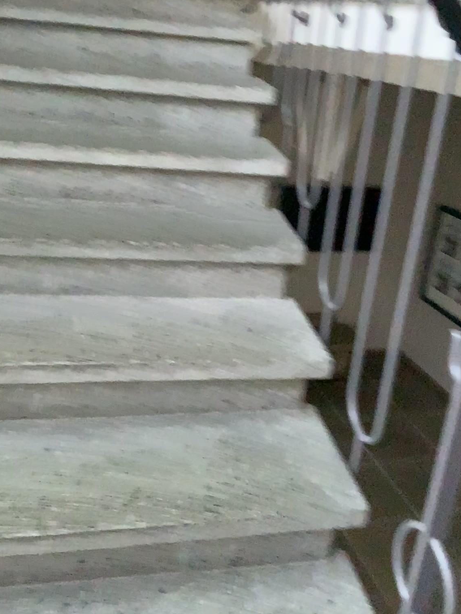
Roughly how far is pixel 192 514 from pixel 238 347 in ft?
1.32

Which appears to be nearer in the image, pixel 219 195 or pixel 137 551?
pixel 137 551

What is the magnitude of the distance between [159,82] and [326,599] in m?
1.55

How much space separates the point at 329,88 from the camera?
409 centimetres

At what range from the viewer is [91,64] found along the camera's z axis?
218cm

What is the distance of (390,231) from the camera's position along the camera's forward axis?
130cm

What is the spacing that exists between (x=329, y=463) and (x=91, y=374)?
535 millimetres

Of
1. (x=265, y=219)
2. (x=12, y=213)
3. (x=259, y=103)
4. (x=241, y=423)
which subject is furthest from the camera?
(x=259, y=103)

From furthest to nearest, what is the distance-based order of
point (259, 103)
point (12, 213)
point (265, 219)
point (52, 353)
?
point (259, 103) > point (265, 219) > point (12, 213) > point (52, 353)

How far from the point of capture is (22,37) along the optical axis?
219 cm

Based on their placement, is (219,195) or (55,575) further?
(219,195)

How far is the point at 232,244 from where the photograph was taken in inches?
67.0

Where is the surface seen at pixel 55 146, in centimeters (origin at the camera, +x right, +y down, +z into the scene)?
(-51, -47, 187)

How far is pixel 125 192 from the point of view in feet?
5.99

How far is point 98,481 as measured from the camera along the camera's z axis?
1.27m

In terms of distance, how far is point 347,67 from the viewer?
2604mm

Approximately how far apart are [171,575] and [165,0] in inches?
80.2

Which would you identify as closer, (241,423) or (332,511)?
(332,511)

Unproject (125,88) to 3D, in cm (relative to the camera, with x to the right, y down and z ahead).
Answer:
(-33, -68, 199)

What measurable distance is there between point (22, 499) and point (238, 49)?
1.72 metres

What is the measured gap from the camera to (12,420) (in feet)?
4.66

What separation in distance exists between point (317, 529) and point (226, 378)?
1.18 ft

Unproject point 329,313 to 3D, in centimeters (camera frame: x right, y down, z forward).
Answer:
(23, 2, 152)
